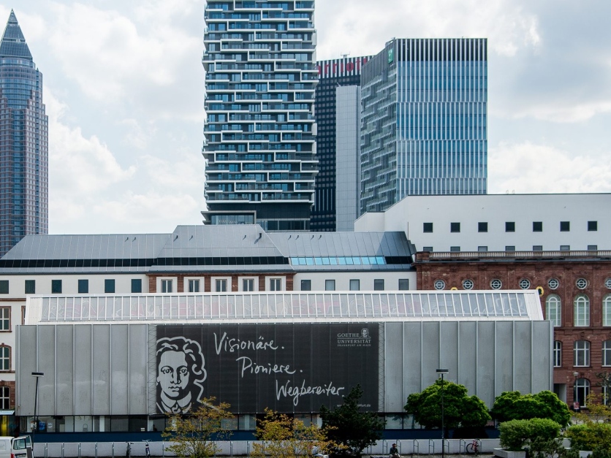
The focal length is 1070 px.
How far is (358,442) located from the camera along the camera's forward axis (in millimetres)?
67644

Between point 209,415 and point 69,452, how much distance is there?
1520 centimetres

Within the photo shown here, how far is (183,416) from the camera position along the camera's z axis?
79.1 meters

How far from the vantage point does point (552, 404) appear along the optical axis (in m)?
76.9

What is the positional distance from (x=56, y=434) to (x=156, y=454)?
856 cm

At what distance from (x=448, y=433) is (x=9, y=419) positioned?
31.8 metres

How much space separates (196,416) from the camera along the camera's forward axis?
7402cm

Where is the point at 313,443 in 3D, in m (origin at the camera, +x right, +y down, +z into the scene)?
(0.47, 12.09, 60.28)

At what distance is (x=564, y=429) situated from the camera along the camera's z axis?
7898 centimetres

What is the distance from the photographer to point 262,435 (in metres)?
65.1

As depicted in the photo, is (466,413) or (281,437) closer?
(281,437)

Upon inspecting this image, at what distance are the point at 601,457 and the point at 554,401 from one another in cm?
1505

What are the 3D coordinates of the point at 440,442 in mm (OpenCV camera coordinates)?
(9842, 15577, 78243)

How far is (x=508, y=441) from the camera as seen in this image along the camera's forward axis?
229 feet

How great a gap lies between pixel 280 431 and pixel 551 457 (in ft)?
55.6

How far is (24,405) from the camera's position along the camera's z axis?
3091 inches

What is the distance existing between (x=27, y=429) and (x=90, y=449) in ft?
17.7

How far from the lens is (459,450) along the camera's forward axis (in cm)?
7769

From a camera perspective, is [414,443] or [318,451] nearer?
[318,451]

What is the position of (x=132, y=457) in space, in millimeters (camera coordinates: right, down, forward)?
(-12183, 16124, 75435)
